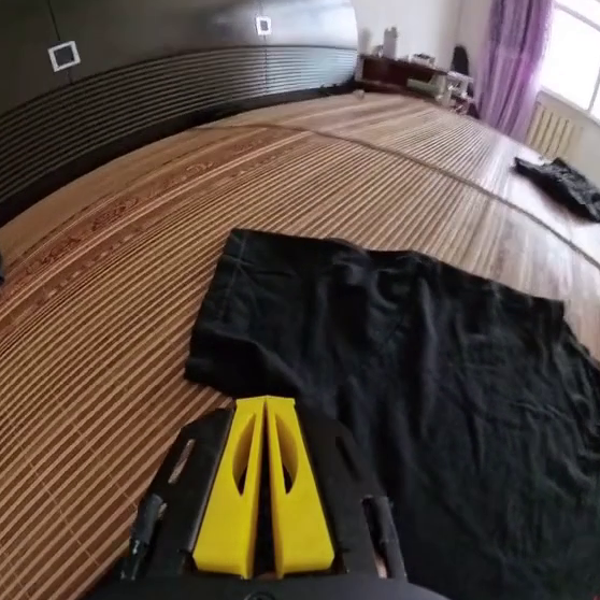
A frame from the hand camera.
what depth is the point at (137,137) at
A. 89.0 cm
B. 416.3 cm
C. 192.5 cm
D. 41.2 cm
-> A
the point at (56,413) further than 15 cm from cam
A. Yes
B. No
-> A
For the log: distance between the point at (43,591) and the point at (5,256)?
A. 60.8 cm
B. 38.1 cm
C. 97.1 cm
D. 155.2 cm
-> A
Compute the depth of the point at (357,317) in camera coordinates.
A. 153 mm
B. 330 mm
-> B
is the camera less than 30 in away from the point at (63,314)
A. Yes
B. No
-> A
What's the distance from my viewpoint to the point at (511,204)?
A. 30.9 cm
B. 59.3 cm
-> B
